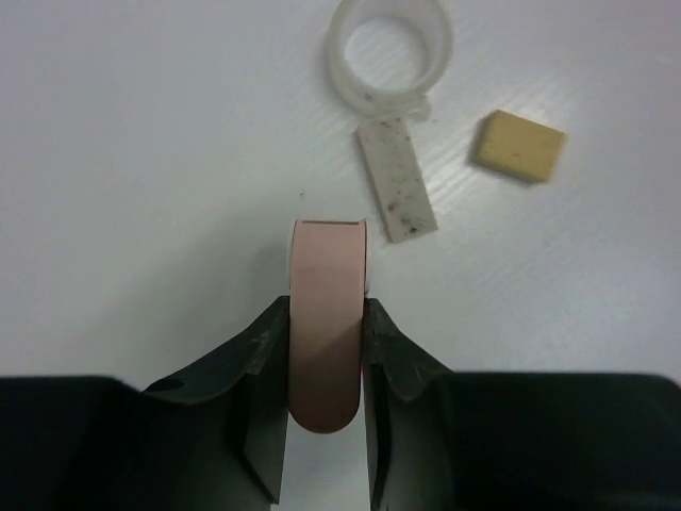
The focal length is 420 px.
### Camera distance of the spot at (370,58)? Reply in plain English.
Roughly 18.1 cm.

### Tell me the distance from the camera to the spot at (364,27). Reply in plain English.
The depth is 17.8 cm.

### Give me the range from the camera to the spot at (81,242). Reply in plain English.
It's roughly 19.0 cm from the lens.

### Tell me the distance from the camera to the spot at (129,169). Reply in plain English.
The depth is 18.7 cm.

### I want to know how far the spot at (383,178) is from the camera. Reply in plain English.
About 17.6 cm from the camera.

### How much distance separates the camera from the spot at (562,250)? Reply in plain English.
The spot at (562,250) sits about 18.7 cm away.

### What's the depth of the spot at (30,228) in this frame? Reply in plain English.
About 19.0 cm from the camera.

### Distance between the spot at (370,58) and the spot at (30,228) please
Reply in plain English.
That's roughly 17.3 cm.

